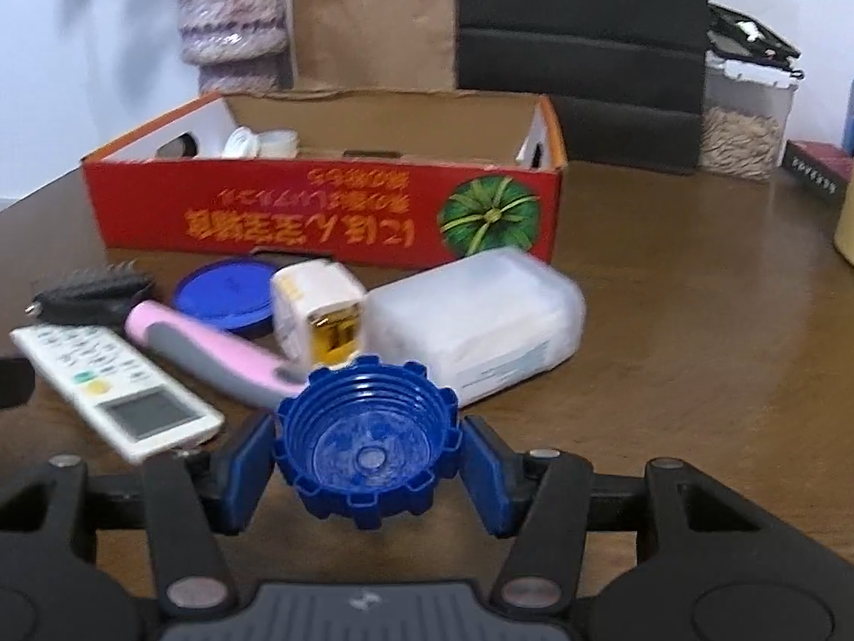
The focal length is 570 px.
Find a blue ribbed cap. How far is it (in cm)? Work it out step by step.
Pixel: (367, 443)
Edge pixels: (278, 468), (459, 415)
Span in the image = √((459 - 278)² + (468 - 415)²) = 189 px
Real span ≈ 4.6 cm
Depth = focal length × real span / span in the image = 570 × 4.6 / 189 = 13.9 cm
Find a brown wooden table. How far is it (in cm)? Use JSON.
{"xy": [709, 351], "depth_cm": 26.5}
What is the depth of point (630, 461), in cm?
20.8
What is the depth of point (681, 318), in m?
0.292
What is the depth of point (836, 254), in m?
0.353
